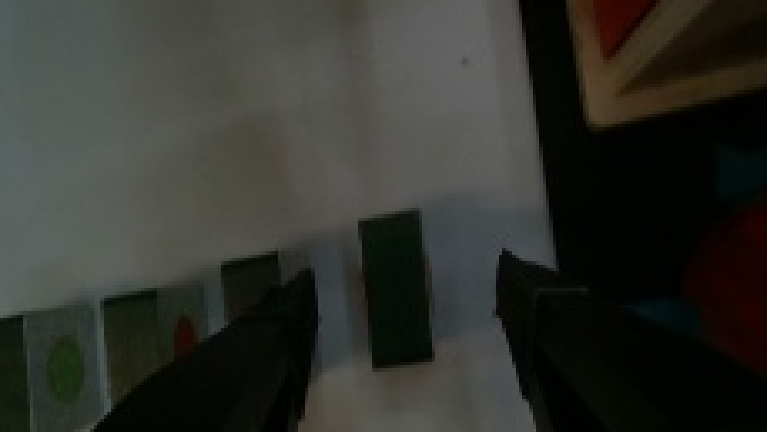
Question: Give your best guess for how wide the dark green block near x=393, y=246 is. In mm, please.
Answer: 21 mm.

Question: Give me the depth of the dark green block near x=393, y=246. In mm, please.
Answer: 175 mm.

